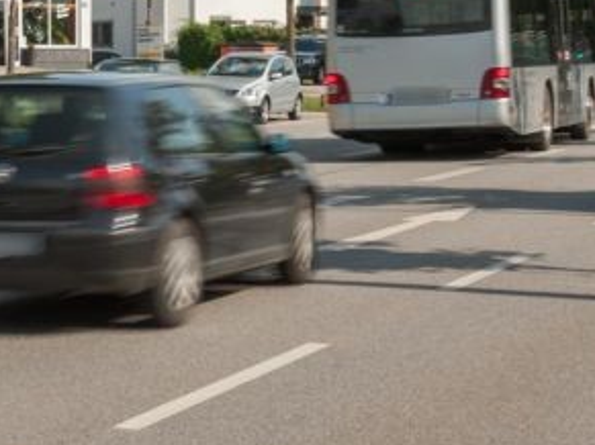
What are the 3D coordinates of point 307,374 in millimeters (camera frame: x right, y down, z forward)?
(51, 780, 9216)

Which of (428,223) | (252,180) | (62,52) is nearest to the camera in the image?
(252,180)

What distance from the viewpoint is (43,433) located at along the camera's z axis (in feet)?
25.3

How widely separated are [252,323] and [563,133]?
2101cm

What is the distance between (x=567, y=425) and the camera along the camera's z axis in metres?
8.06

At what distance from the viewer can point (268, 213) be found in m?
12.0

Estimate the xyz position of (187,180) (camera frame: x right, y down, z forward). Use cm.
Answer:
(-68, -26, 1088)

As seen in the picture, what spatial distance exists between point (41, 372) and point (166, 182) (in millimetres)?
1831

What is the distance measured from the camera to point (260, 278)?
514 inches

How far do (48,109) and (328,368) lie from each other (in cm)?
248

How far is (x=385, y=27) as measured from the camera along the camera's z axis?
83.1 ft

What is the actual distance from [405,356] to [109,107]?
235 cm

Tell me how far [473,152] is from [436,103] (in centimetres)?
312

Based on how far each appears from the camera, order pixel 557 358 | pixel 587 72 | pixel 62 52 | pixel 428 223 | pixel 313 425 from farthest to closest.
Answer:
pixel 62 52 > pixel 587 72 > pixel 428 223 > pixel 557 358 > pixel 313 425

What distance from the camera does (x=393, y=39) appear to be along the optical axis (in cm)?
2529

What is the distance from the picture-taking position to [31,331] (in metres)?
10.6

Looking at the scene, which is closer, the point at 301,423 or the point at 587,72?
the point at 301,423

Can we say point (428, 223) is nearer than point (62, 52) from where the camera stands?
Yes

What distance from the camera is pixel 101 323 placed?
11.0 meters

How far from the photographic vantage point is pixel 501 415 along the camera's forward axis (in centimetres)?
827

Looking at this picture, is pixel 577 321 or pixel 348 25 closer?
pixel 577 321

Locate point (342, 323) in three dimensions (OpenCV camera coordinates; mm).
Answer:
(274, 616, 10948)

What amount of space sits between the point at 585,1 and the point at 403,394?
23.0 meters
